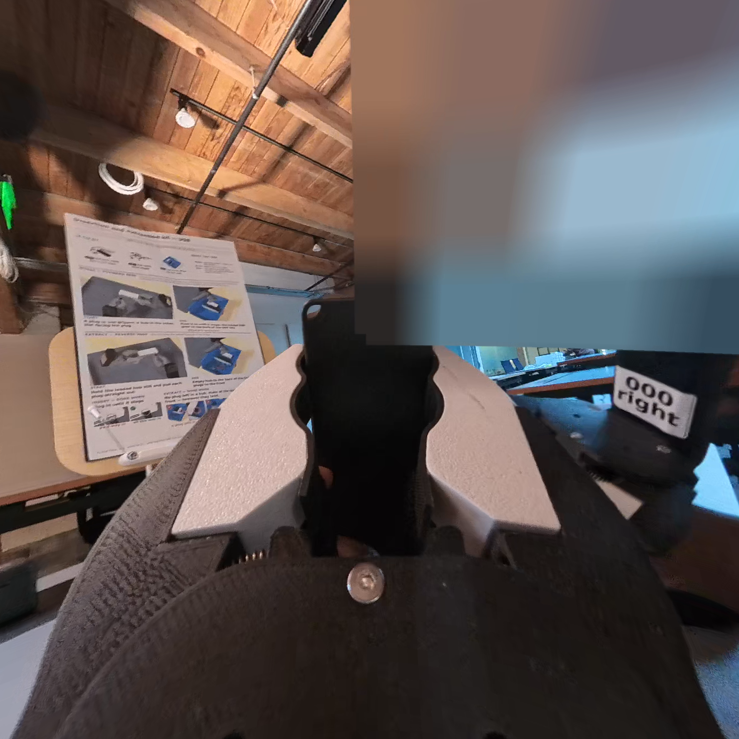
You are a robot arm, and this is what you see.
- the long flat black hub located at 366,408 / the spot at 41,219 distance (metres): 4.7
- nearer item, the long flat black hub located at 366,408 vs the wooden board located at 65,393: long flat black hub
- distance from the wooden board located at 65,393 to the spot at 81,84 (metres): 3.2
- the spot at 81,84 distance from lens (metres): 2.3
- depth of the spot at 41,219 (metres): 3.1
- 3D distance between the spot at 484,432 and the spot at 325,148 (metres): 3.9
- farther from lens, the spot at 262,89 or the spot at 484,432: spot at 262,89
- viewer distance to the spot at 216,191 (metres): 3.1
